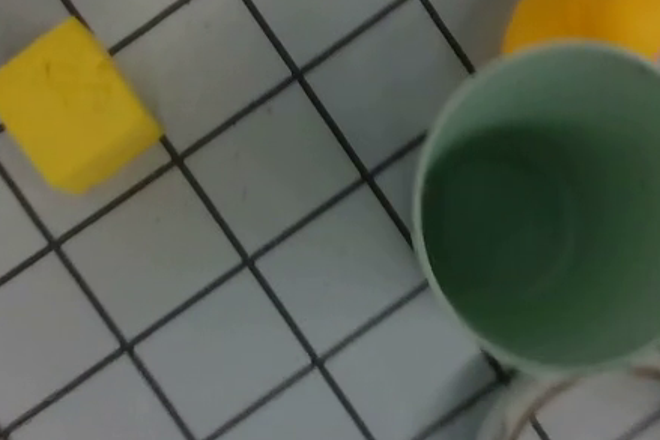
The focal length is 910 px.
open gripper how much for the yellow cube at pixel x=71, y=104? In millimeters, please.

38 mm

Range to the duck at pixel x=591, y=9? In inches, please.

11 in

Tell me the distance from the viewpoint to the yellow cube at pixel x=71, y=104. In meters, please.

0.28 m

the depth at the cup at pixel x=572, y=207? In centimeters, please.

30 cm

